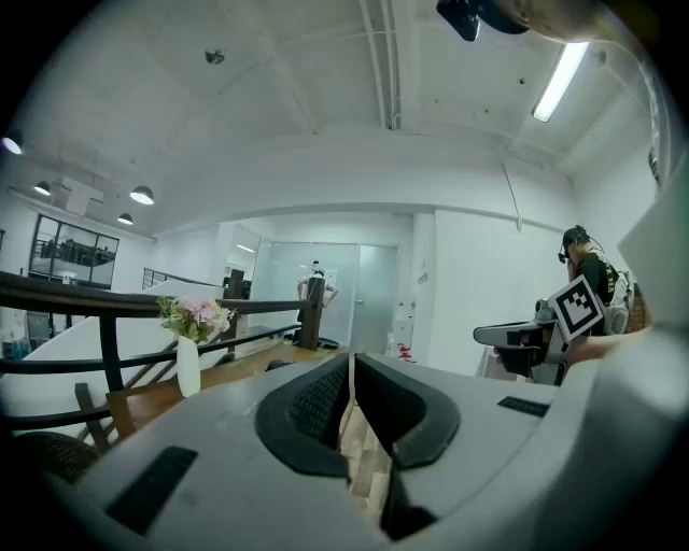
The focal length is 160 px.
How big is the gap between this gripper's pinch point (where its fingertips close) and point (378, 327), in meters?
3.538

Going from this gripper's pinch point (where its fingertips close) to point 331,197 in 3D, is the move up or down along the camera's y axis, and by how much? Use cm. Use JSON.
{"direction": "up", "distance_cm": 95.7}

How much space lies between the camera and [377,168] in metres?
1.744

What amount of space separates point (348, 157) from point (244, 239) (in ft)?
10.271

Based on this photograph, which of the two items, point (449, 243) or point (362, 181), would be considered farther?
point (362, 181)

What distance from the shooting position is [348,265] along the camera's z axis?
12.399 ft

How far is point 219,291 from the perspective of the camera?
6.596ft

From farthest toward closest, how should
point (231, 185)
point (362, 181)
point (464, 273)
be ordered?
point (231, 185), point (362, 181), point (464, 273)

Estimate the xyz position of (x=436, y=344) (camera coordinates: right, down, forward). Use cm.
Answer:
(85.7, 68.9, 138.4)

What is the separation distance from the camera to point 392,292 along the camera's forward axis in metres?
3.469

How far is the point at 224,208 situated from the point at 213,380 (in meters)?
2.891

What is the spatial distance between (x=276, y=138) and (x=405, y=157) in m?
2.255

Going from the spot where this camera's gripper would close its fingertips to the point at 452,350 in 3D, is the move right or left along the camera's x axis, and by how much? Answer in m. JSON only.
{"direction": "right", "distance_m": 1.015}

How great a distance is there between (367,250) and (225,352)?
11.099 ft

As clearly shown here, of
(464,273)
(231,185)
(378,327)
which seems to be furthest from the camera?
(378,327)

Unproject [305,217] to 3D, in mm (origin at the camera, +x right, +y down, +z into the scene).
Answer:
(-1125, -1485, 4109)

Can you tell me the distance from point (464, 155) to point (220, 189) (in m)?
3.963

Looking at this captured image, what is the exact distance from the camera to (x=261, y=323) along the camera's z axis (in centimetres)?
372.0

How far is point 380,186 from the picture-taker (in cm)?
169.1

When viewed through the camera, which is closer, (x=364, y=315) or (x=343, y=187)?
(x=343, y=187)

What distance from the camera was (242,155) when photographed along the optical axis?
237.4cm

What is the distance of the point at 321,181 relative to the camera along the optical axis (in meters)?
1.888

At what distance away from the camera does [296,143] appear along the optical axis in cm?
213.3

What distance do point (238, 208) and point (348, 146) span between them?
6.228 feet

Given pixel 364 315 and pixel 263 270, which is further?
pixel 263 270

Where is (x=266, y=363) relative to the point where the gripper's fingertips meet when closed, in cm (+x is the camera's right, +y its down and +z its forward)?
(-41.4, 39.5, 59.4)

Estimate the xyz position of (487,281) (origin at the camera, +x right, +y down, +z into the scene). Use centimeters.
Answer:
(140.5, 7.7, 134.5)
